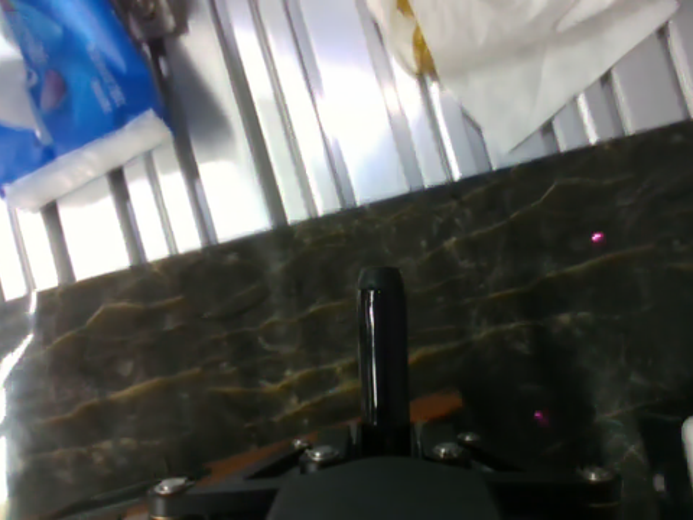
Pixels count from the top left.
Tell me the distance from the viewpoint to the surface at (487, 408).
~34.9 cm

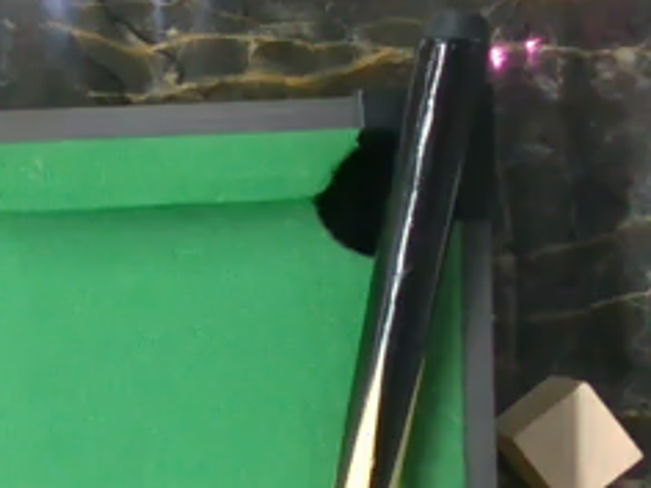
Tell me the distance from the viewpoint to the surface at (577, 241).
~44.3 cm

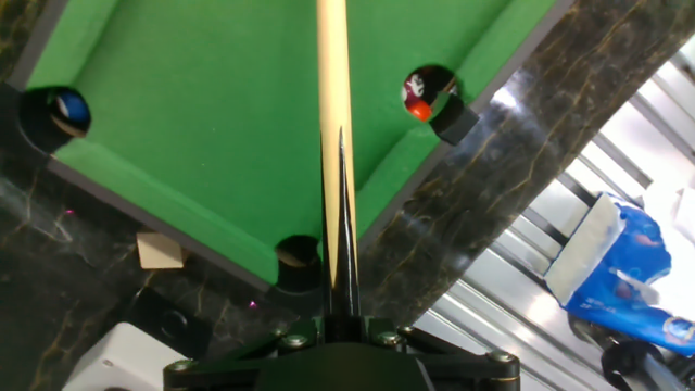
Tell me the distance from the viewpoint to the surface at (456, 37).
~29.2 cm

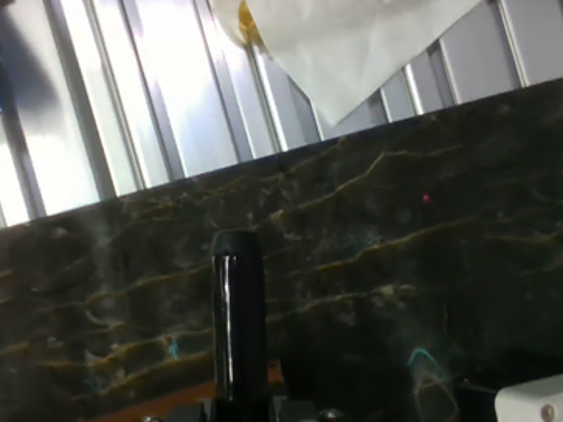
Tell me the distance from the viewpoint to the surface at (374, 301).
~38.9 cm

